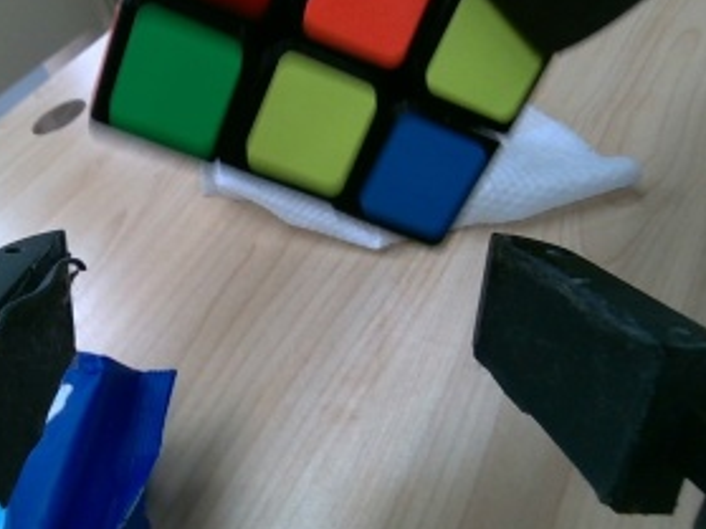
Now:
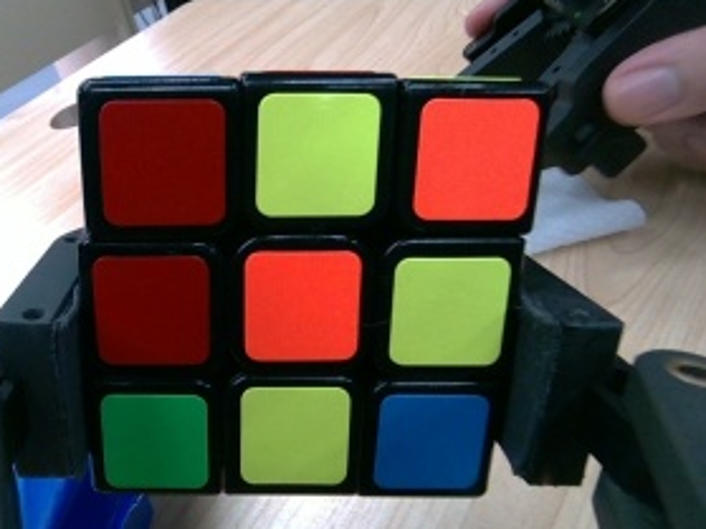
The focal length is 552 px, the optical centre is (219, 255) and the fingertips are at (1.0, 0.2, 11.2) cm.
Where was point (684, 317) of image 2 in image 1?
[686, 271]
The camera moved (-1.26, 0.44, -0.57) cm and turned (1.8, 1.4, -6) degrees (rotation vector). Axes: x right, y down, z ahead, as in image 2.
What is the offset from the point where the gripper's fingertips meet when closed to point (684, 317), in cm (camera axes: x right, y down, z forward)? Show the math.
Same point in image 1: (686, 271)
Lens distortion: small
With the camera's turn undone = (686, 271) rotated by (-1.8, -1.4, 6) degrees = (660, 335)
Shift in x = 660 − 684 = -24 px
Pixels from centre = 660 − 219 = 441 px
Depth = (focal length × move right − pixels from centre × move ahead) ÷ shift = (552 × (-1.26) − 441 × (-0.57)) ÷ (-24) = (-695.52 − (-251.37)) ÷ (-24) = -444.15 ÷ (-24) = 18.5 cm
Right of the camera ≈ 15.8 cm
Down from the camera ≈ 2.1 cm
From the fingertips = (right, down, depth) − fingertips = (15.8, 2.1, 18.5) − (1.0, 0.2, 11.2) = (14.8, 1.9, 7.3) cm
Is that point where the fingertips would close? no
